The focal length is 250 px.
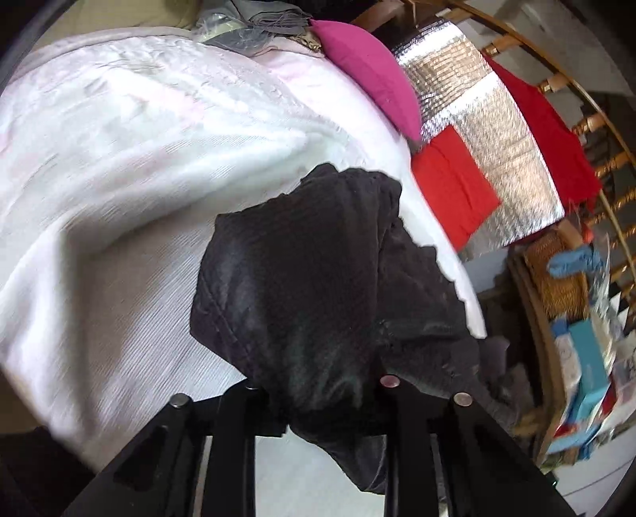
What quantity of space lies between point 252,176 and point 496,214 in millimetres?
1089

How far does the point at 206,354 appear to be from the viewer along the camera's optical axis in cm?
12.9

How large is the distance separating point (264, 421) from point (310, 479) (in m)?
0.128

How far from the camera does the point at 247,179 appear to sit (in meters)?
0.199

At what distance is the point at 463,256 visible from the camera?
1.048 meters

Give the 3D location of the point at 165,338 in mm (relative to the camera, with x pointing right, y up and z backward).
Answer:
(-85, -35, -114)

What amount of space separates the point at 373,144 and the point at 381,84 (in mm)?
157

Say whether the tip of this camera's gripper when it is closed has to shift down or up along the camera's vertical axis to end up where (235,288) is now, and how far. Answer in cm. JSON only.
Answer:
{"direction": "up", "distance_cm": 2.9}

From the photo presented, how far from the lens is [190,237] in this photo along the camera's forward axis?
0.144m

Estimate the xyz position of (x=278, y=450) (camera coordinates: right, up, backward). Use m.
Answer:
(-0.027, -0.124, -0.140)

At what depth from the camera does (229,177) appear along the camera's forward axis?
0.181m

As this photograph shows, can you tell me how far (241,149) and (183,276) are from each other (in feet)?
0.446

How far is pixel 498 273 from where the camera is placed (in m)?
1.014

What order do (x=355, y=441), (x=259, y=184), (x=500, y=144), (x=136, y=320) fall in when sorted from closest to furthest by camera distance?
1. (x=355, y=441)
2. (x=136, y=320)
3. (x=259, y=184)
4. (x=500, y=144)

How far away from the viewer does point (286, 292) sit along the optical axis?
0.090 meters

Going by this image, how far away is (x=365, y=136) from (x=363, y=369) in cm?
52.7

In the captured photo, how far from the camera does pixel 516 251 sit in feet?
2.800

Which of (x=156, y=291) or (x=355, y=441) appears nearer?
(x=355, y=441)

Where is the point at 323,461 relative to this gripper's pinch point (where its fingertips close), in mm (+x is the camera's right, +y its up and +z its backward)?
(5, -117, -28)

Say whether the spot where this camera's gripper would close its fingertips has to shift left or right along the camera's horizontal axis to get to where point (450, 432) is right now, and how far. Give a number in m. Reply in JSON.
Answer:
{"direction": "right", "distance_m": 0.041}

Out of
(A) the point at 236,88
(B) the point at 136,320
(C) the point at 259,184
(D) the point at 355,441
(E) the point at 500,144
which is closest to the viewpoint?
(D) the point at 355,441

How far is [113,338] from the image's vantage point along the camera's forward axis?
9.1 centimetres

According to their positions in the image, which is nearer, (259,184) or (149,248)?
(149,248)

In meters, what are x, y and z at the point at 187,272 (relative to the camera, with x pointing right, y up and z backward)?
(-0.080, 0.002, -0.135)

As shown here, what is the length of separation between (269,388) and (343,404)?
0.029m

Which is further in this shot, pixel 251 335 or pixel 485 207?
pixel 485 207

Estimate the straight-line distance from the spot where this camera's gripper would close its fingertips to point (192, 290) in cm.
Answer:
7.9
